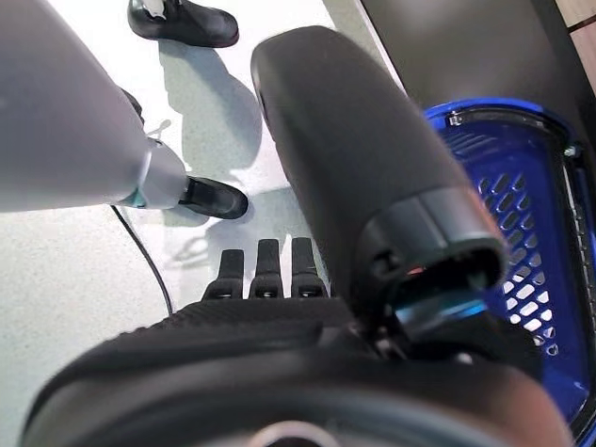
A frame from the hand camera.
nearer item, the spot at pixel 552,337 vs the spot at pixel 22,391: The spot at pixel 552,337.
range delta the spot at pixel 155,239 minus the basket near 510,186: 16.1 centimetres.
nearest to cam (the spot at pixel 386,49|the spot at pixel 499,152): The spot at pixel 499,152.
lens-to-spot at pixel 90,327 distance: 54.3 centimetres.
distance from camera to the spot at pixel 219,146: 55.7 centimetres.
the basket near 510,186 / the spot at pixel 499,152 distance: 5.0 centimetres.
